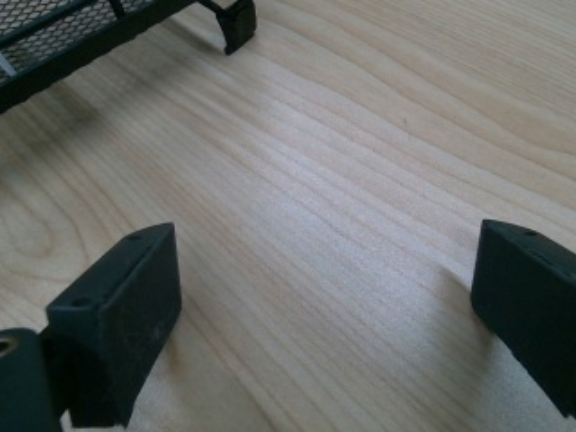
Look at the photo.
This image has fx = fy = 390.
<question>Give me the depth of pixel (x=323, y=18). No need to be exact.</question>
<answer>The estimated depth of pixel (x=323, y=18) from the camera is 17 cm.</answer>
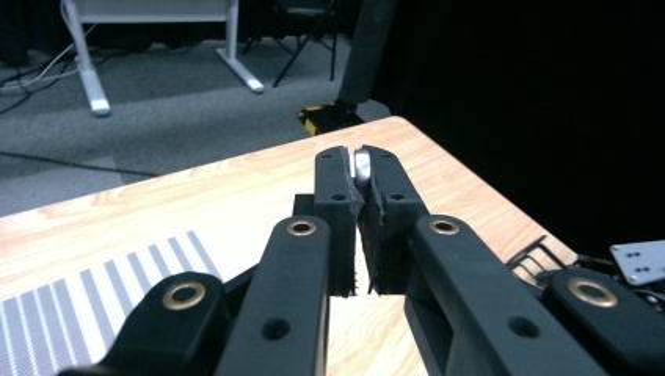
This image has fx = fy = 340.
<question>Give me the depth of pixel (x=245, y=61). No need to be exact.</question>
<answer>The estimated depth of pixel (x=245, y=61) from the camera is 219 cm.</answer>
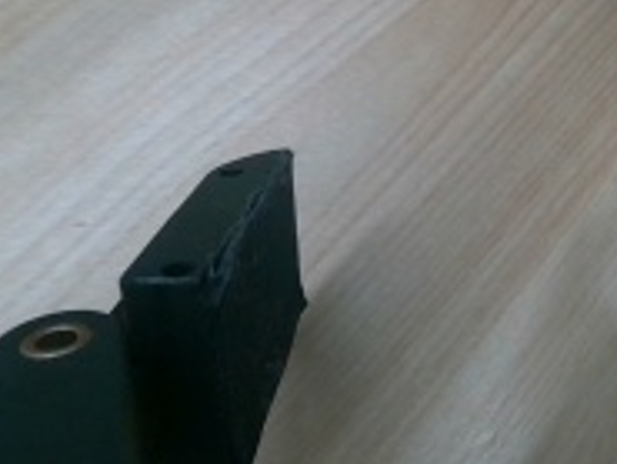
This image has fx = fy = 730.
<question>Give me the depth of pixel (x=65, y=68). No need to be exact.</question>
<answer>The estimated depth of pixel (x=65, y=68) from the camera is 13 cm.</answer>
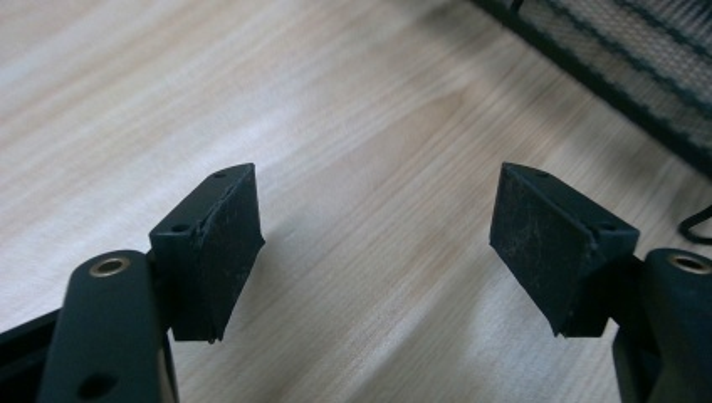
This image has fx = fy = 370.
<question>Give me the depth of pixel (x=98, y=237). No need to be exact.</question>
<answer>The estimated depth of pixel (x=98, y=237) from the camera is 11 cm.</answer>
